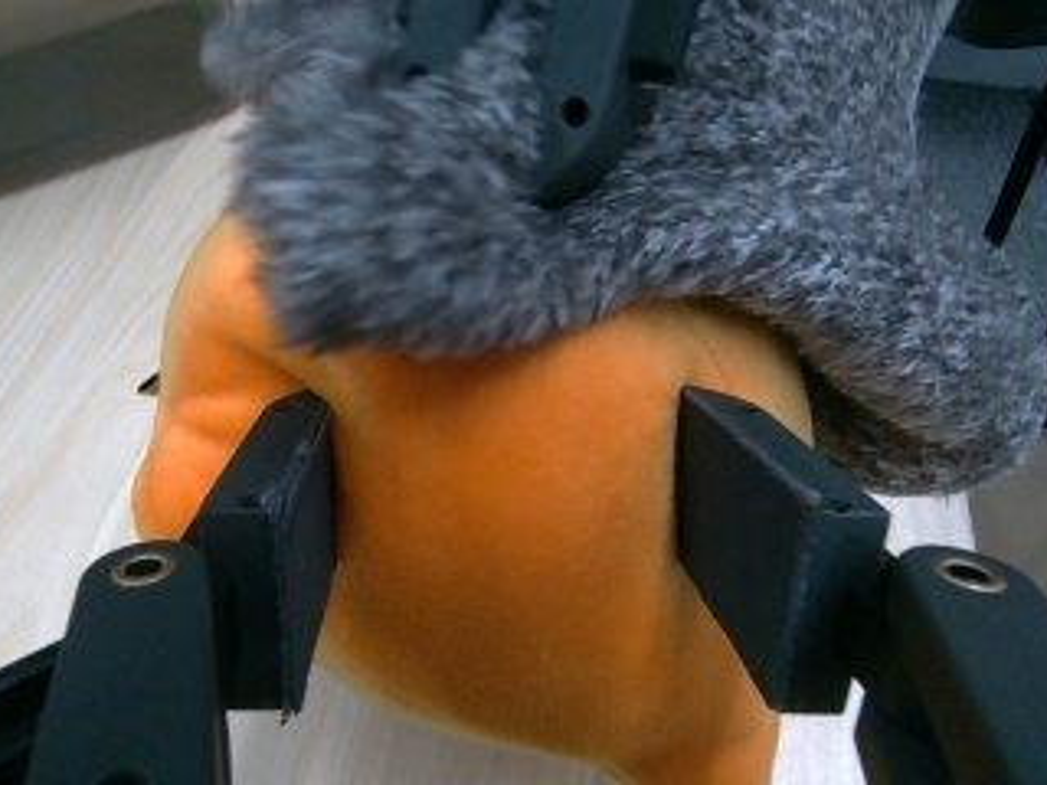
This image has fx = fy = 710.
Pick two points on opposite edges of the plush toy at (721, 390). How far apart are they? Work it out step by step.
Real size ≈ 13.1 cm
Endpoints: (161, 390), (1045, 390)
Size in pixels = 1045 − 161 = 884 px
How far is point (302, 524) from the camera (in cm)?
7.4
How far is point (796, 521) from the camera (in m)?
0.067
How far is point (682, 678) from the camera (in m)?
0.086
